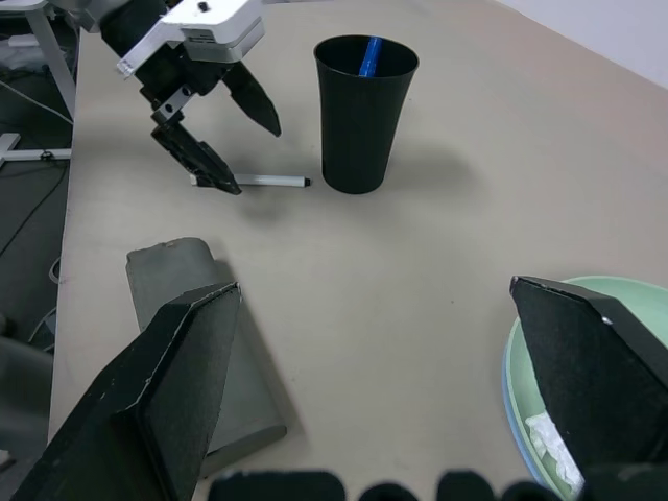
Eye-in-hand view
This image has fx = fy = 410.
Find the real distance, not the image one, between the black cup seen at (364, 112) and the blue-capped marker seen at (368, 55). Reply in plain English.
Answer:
Roughly 2.4in in a straight line.
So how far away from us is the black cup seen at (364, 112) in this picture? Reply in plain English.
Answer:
11.6in.
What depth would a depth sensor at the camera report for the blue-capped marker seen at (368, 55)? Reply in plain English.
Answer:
Its depth is about 12.7in.
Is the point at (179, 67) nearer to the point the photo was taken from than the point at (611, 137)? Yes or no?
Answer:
yes
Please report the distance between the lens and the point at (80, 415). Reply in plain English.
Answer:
The depth is 2.3in.
